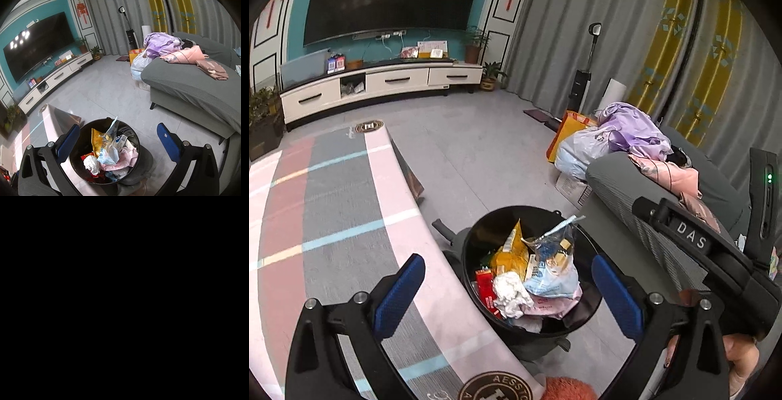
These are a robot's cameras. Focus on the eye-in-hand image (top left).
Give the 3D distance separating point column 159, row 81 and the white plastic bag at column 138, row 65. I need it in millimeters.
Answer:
Roughly 404 millimeters.
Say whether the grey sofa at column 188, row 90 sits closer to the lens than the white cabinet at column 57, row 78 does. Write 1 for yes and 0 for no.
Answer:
1
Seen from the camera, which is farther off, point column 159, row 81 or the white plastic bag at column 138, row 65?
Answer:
The white plastic bag at column 138, row 65.
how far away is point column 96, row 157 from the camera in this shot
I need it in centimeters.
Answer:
Roughly 24 centimeters.
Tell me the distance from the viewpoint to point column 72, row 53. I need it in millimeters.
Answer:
Roughly 1820 millimeters.
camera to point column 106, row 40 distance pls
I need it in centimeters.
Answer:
Roughly 214 centimeters.
